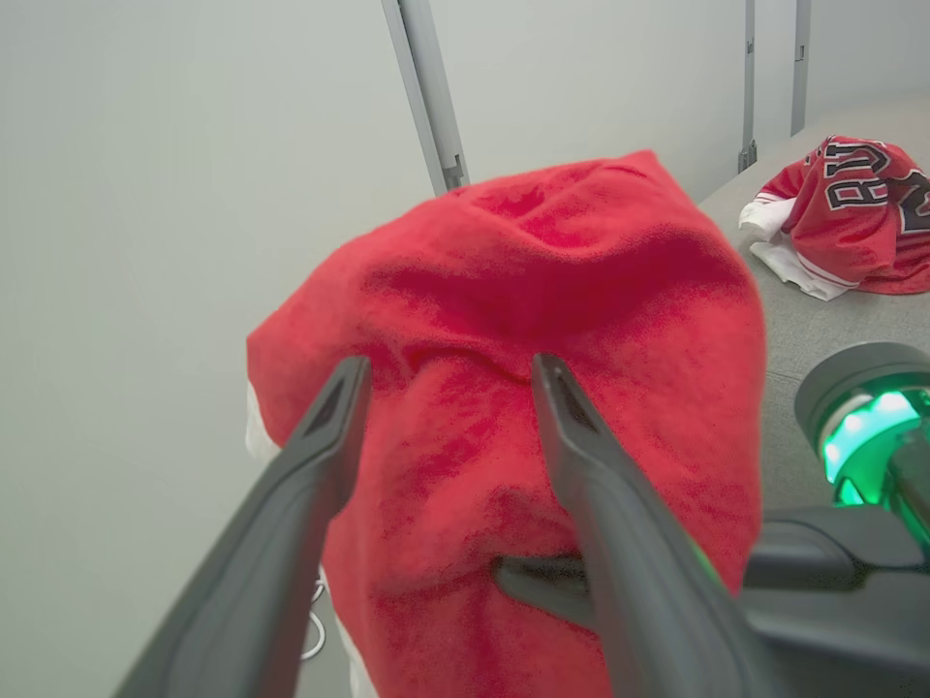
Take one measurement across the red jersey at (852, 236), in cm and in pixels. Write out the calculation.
Actual size ≈ 13.2 cm
Edge pixels: (826, 301), (890, 145)
Apparent size = sqrt((890 - 826)^2 + (301 - 145)^2) = 169 px
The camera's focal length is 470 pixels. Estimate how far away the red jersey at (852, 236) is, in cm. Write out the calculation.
Depth = focal length * actual size / apparent size = 470 * 13.2 / 169 = 36.7 cm
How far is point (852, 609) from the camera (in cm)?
7.7
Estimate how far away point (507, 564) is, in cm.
10.3
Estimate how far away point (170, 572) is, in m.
0.56
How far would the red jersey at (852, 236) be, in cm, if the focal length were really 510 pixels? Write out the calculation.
Depth = focal length * actual size / apparent size = 510 * 13.2 / 169 = 39.8 cm
